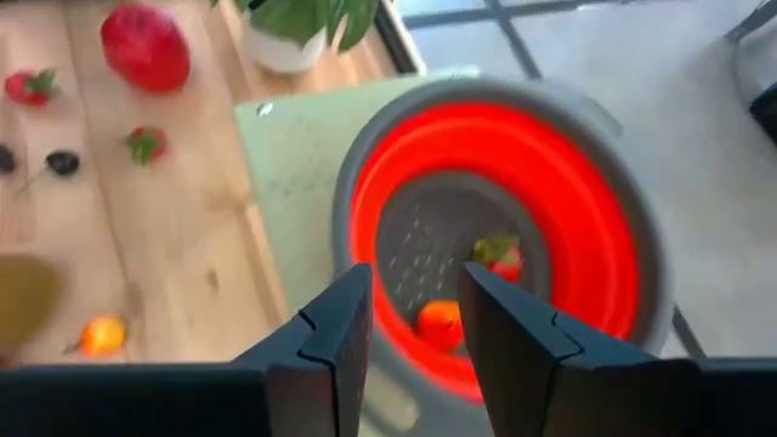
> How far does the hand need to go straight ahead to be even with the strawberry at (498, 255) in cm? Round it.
About 15cm along the axis.
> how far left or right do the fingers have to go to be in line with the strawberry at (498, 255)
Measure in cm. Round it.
Close to 7cm right.
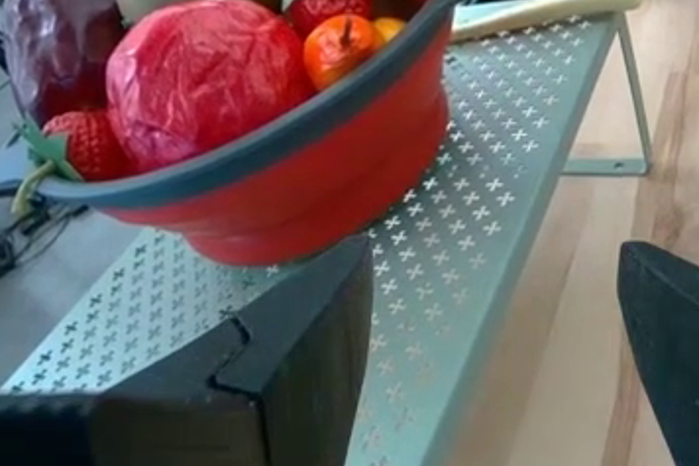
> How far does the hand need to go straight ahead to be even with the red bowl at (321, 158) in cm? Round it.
About 11cm along the axis.
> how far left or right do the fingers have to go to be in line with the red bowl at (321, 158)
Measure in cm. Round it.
Close to 5cm left.
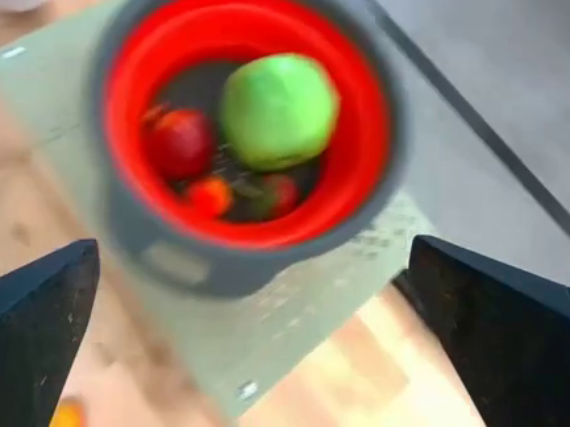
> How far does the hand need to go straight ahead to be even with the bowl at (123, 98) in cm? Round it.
About 18cm along the axis.
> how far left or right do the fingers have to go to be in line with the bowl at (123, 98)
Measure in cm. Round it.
Close to 8cm left.
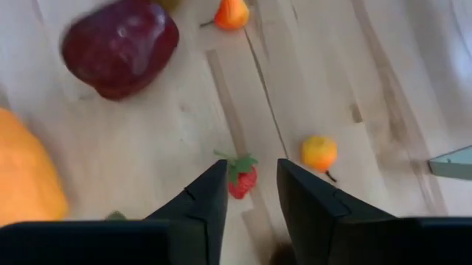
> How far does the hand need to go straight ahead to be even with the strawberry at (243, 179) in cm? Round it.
About 7cm along the axis.
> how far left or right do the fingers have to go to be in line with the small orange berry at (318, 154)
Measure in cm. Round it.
Close to 6cm right.
